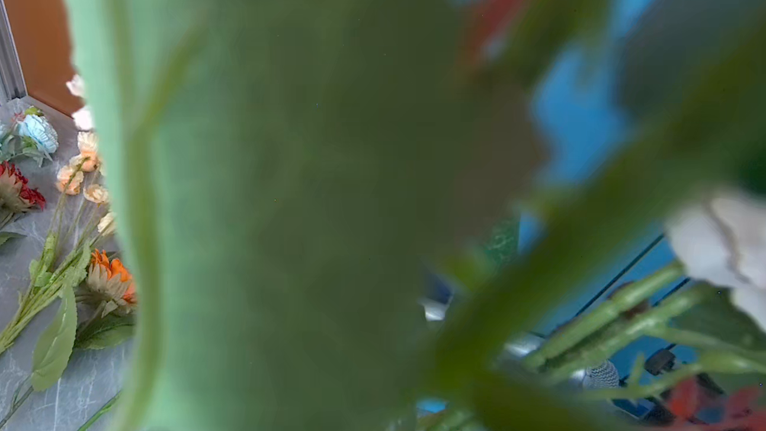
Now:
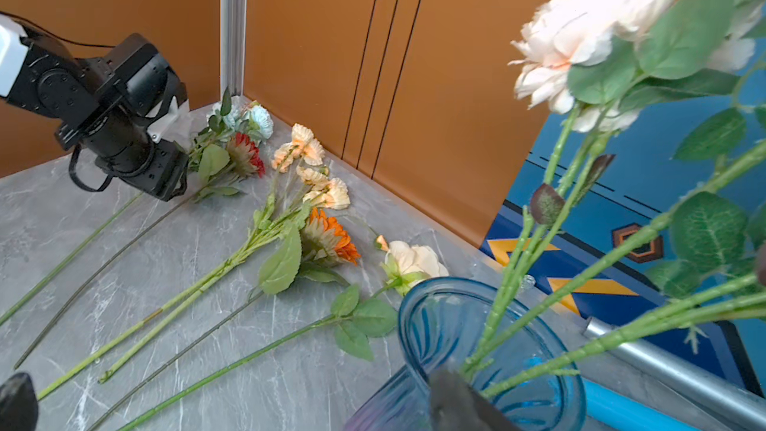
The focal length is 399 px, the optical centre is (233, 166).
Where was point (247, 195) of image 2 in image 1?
[25, 237]
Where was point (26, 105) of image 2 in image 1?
moved
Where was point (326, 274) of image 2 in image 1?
[119, 332]
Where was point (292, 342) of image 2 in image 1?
out of view
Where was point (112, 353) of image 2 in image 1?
out of view
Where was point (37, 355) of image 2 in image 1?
out of view
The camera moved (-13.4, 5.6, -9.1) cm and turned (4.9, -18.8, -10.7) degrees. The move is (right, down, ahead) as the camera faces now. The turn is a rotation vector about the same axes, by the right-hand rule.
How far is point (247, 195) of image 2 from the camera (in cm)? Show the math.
In image 1: (25, 237)
Lens distortion: small
Without the rotation = (25, 237) rotated by (-4.9, 18.8, 10.7) degrees = (158, 238)
Disparity in x = 158 − 247 = -89 px
Pixels from centre = 158 − 233 = -75 px
Depth = (focal length × move right − pixels from centre × move ahead) / disparity = (399 × (-13.4) − (-75) × (-9.1)) / (-89) = (-5346.6 − 682.5) / (-89) = -6029.1 / (-89) = 67.7 cm
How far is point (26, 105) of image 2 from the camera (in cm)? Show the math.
In image 1: it moved, so can't triangulate
Estimated depth ≈ 37.1 cm
